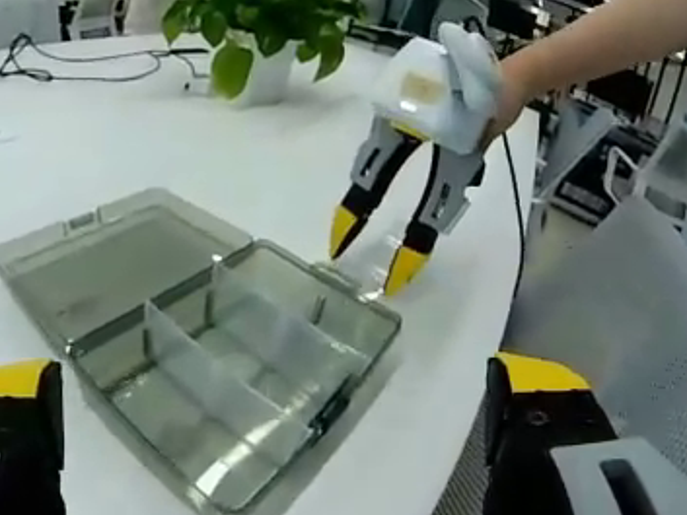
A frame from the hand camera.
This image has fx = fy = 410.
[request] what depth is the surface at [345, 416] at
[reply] I'd estimate 9.5in.
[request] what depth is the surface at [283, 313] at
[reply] I'd estimate 11.5in.
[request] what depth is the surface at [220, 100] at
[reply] I'd estimate 25.6in.
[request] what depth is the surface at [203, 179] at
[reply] I'd estimate 16.5in.
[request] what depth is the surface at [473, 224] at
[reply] I'd estimate 19.8in.
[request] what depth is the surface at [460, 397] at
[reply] I'd estimate 10.8in.
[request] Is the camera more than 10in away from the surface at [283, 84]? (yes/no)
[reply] Yes
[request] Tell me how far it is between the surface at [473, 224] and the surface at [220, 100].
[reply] About 18.4in.
